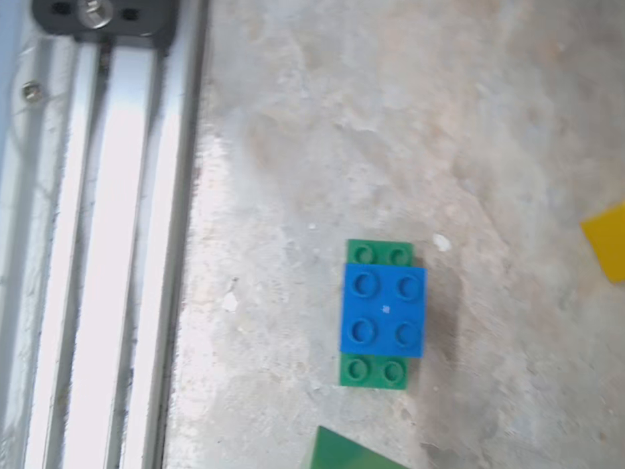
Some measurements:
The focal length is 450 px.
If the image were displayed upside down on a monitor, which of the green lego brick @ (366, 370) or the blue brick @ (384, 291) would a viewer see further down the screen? the blue brick
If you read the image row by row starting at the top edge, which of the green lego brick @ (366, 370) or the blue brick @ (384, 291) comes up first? the blue brick
